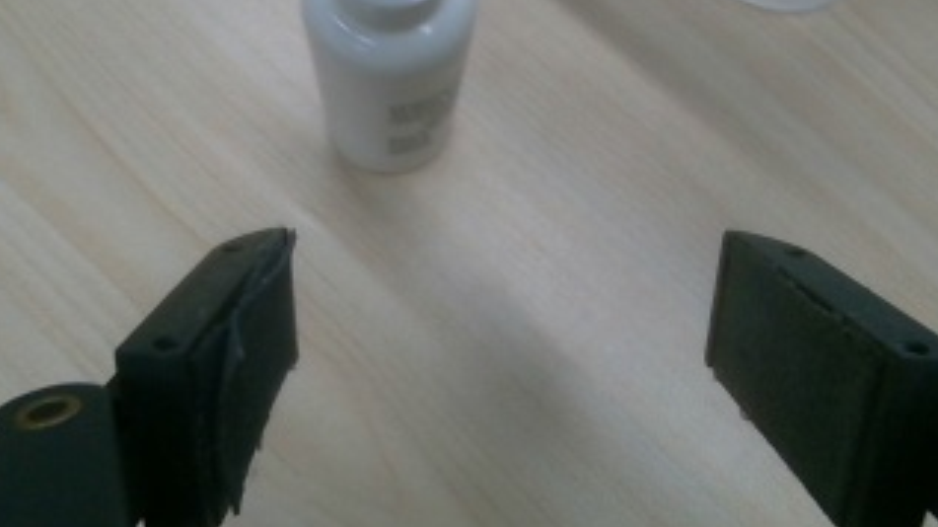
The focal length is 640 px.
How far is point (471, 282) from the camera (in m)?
0.151
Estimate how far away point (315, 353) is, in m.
0.144
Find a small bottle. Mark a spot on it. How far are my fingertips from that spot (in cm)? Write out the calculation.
Where the fingertips would meet: pixel (493, 274), depth ≈ 11.2 cm
Small bottle: pixel (389, 22), depth ≈ 10.2 cm
Forward = object depth - fingertip depth = 10.2 - 11.2 = -1.0 cm
Right of the fingertips ≈ -1.7 cm
Down from the fingertips ≈ -4.1 cm
Total distance = √(forward² + right² + down²) = √((-1.0)² + (-1.7)² + (-4.1)²) = 4.5 cm
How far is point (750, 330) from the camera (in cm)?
9.1
